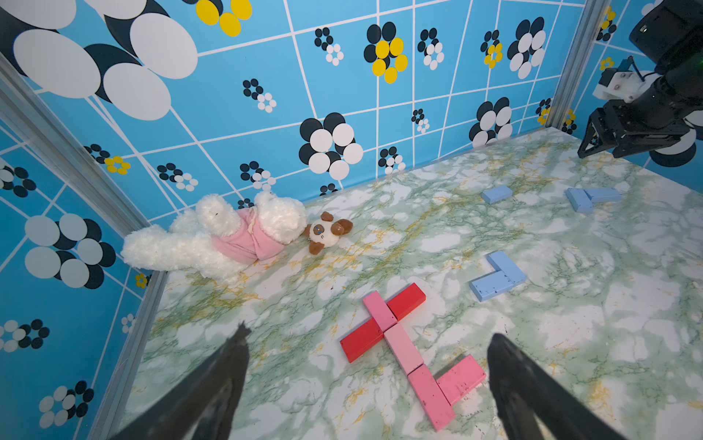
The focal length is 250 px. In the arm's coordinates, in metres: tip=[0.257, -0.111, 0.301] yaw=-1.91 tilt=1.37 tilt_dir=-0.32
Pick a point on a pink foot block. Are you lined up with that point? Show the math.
Pink foot block: pixel (465, 376)
Where the gripper would land, going straight down: below the image
Gap right in the image ≈ 0.106 m
Gap up in the image ≈ 0.080 m
Image right, in the arm's axes = (cos(yaw), sin(yaw)) = (cos(-1.91), sin(-1.91)) = (-0.333, -0.943)
Image up, in the arm's axes = (-sin(yaw), cos(yaw)) = (0.943, -0.333)
Move = gap right × image right + gap up × image up = 0.106 × (-0.333, -0.943) + 0.080 × (0.943, -0.333) = (0.040, -0.127) m
Target = tip + move = (0.257, -0.111) + (0.040, -0.127) = (0.297, -0.238) m
Distance to move = √(0.040² + (-0.127)²) = 0.133 m
Lined up (within 0.02 m)? 0.133 ≥ 0.02, so no
